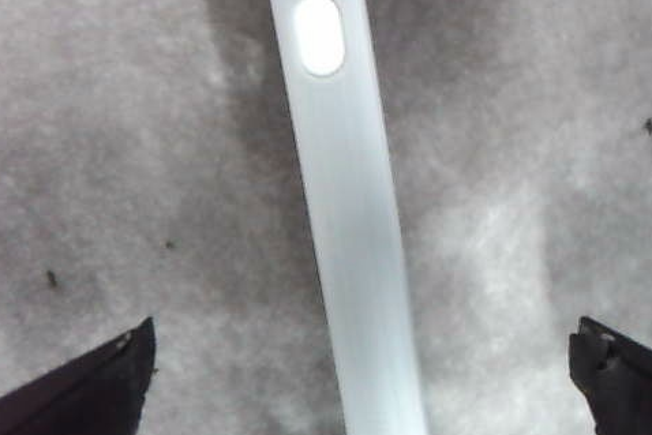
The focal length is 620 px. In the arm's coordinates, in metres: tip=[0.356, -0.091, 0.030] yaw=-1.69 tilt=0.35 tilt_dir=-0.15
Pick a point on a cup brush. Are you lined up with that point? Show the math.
Cup brush: pixel (344, 231)
Spot straight below the gripper: (366, 337)
Error right in the picture ≈ -0.005 m
Error up in the picture ≈ 0.025 m
Picture right, in the arm's axes = (cos(yaw), sin(yaw)) = (cos(-1.69), sin(-1.69)) = (-0.119, -0.993)
Picture up, in the arm's axes = (-sin(yaw), cos(yaw)) = (0.993, -0.119)
Move = error right × picture right + error up × picture up = -0.005 × (-0.119, -0.993) + 0.025 × (0.993, -0.119) = (0.025, 0.002) m
Target = tip + move = (0.356, -0.091) + (0.025, 0.002) = (0.381, -0.089) m
Distance to move = √(0.025² + 0.002²) = 0.025 m
Lined up (within 0.02 m)? 0.025 ≥ 0.02, so no
